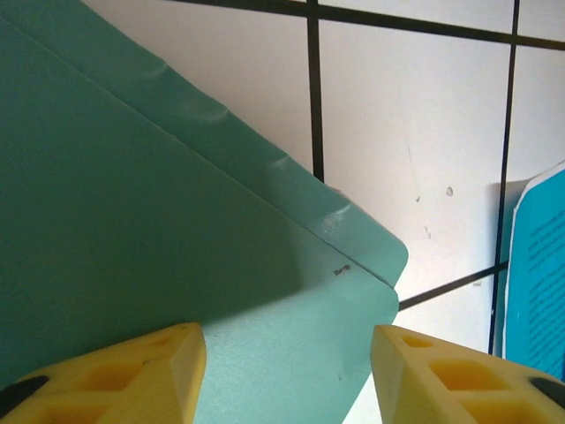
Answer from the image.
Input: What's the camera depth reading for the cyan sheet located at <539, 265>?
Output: Looking through the camera, the cyan sheet located at <539, 265> is about 18.0 cm away.
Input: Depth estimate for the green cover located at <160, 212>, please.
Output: The green cover located at <160, 212> has a depth from the camera of 8.3 cm.
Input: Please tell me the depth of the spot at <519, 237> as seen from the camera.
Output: The depth of the spot at <519, 237> is 16.5 cm.
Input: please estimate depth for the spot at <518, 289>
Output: From where the picture was taken, the spot at <518, 289> is about 17.3 cm away.
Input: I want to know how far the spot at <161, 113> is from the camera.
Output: Measured from the camera, the spot at <161, 113> is 8.0 cm away.
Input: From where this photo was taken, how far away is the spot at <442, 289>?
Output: Seen from the camera, the spot at <442, 289> lies at a depth of 14.4 cm.
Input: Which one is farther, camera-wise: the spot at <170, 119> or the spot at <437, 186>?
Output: Measured from the camera, the farther of the spot at <170, 119> and the spot at <437, 186> is the spot at <437, 186>.
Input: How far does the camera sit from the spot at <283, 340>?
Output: The distance between the lens and the spot at <283, 340> is 10.7 cm.
